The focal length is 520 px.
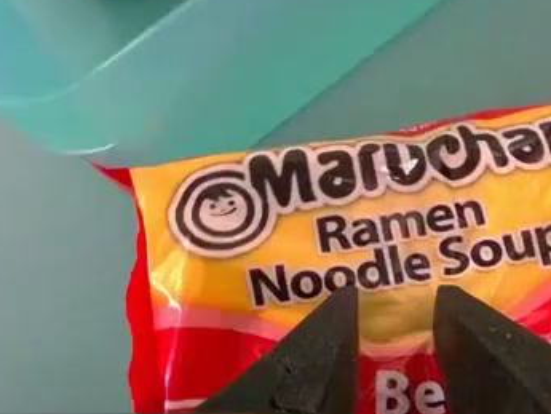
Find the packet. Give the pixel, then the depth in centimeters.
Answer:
(428, 272), 9.6 centimeters

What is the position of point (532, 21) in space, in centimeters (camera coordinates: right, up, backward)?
(7.5, 5.5, -14.3)

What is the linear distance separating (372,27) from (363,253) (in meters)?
0.076

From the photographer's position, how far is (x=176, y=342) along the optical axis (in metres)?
0.099

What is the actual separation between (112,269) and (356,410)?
0.082 metres

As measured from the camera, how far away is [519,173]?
98 mm

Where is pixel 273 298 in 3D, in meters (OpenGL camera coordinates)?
(0.000, -0.018, -0.101)

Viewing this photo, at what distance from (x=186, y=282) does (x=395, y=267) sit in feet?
0.132

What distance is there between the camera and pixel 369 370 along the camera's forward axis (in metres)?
0.095

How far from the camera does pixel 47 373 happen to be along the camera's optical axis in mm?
143

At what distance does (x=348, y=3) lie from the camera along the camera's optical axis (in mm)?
135

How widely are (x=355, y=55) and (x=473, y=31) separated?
1.41 inches

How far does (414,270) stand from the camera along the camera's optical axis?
0.317ft

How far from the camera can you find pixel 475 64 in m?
0.143

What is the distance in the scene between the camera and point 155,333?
0.334ft

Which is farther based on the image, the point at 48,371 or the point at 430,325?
the point at 48,371

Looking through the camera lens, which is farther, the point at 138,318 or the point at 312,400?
the point at 138,318
